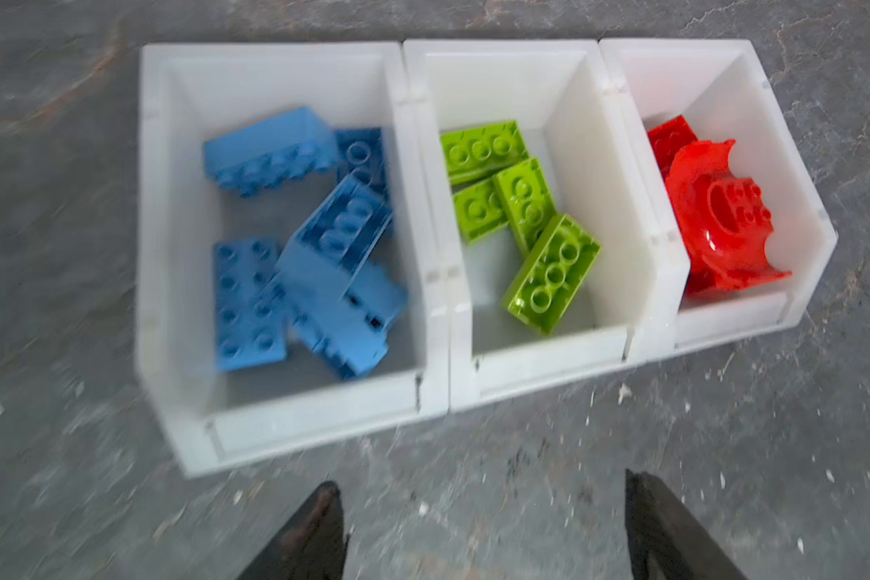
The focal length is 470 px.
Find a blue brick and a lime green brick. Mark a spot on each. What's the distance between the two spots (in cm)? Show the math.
Blue brick: at (286, 146), depth ≈ 24.6 cm
Lime green brick: at (480, 215), depth ≈ 30.0 cm
Difference in the image plane ≈ 10.6 cm
Depth difference = 30.0 - 24.6 = 5.4 cm
Straight-line distance = sqrt(difference in the image plane^2 + depth difference^2) = sqrt(10.6^2 + 5.4^2) = 11.9 cm
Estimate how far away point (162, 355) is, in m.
0.178
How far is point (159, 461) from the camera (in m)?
0.231
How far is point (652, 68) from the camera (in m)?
0.312
